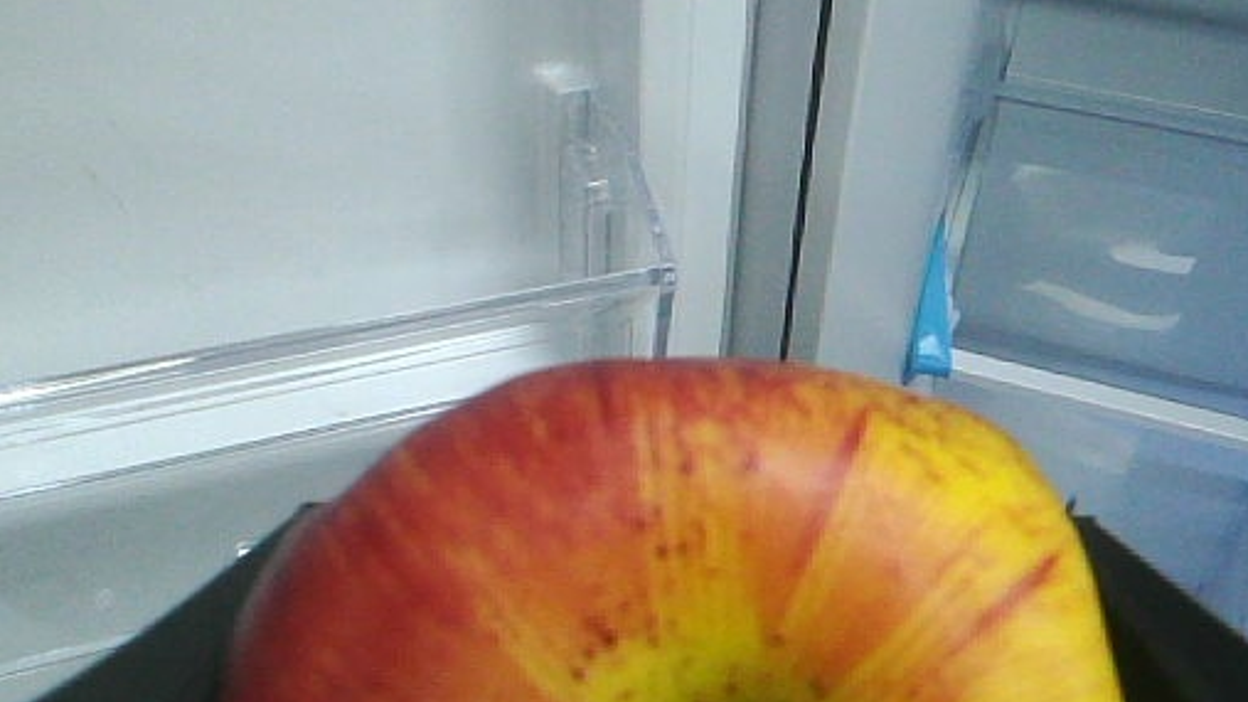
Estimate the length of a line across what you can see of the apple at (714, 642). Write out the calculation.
Actual size ~ 6.2 cm
Endpoints: (235, 642), (1108, 642)
Size in pixels = 1108 - 235 = 873 px
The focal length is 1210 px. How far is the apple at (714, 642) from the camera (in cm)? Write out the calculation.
Distance from the camera = focal length * actual size / size in pixels = 1210 * 6.2 / 873 = 8.6 cm
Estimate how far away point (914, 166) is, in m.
0.51
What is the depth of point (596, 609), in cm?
8.1
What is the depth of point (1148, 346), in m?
1.04
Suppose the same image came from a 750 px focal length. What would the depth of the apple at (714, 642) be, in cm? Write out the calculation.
Distance from the camera = focal length * actual size / size in pixels = 750 * 6.2 / 873 = 5.3 cm
